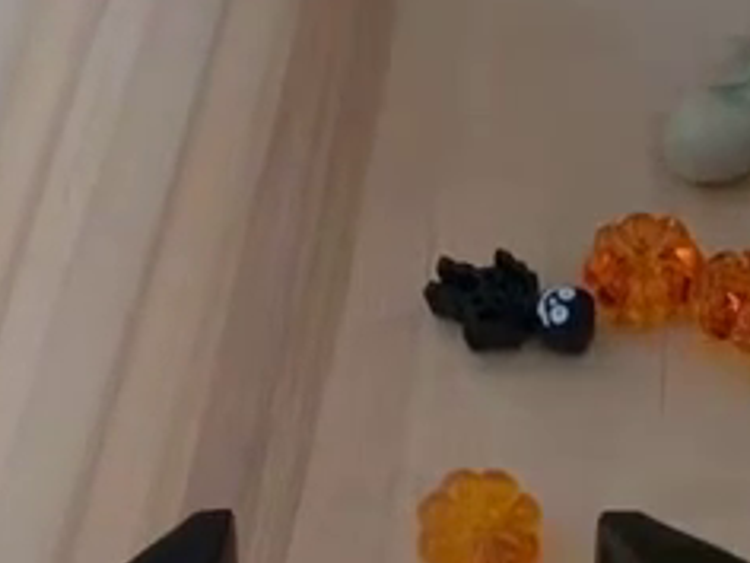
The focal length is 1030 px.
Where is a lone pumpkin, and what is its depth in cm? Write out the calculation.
Location: (481, 535)
Opposite edges: (417, 534), (541, 534)
Size in the image = 541 - 417 = 124 px
Physical size ≈ 2.3 cm
Distance = focal length · physical size / size in the image = 1030 · 2.3 / 124 = 19.1 cm
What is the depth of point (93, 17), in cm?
29.3
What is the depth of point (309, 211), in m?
0.242
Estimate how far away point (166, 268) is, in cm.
24.6
